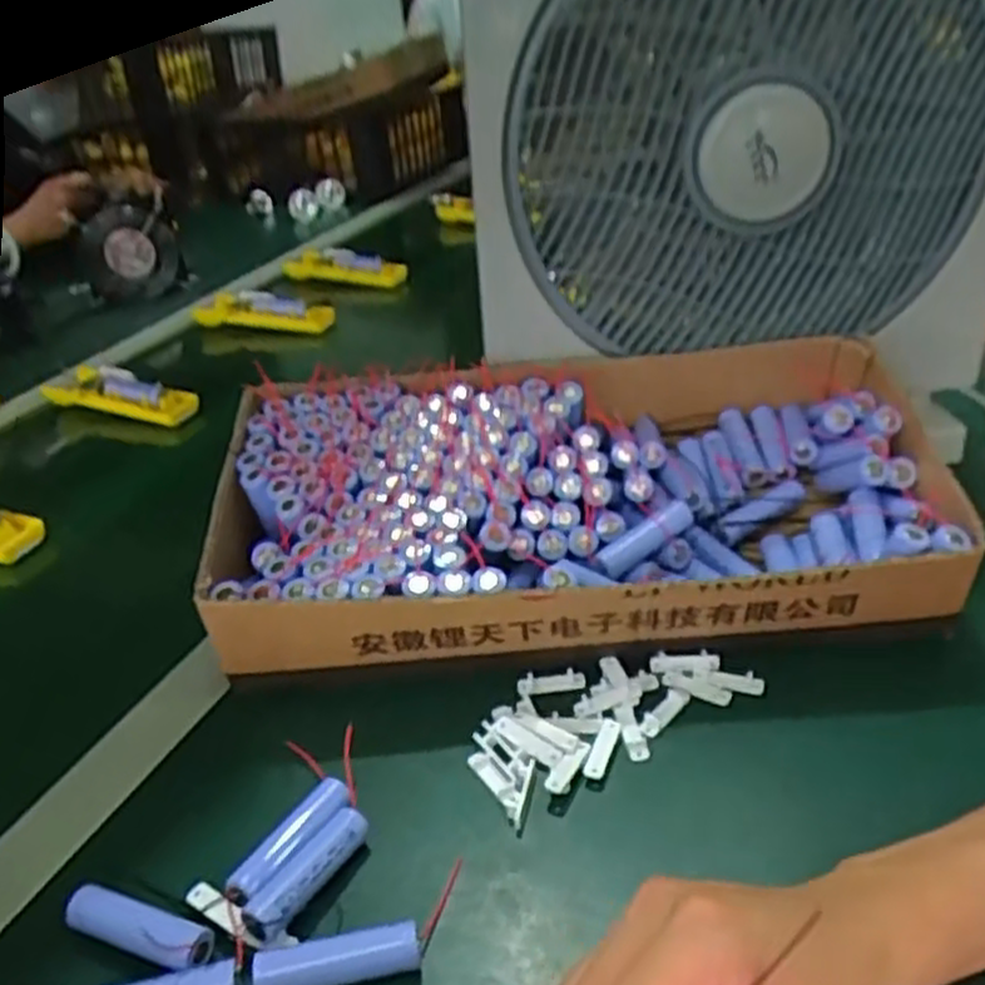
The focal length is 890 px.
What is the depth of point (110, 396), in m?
0.841
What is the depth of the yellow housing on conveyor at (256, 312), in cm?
101.6
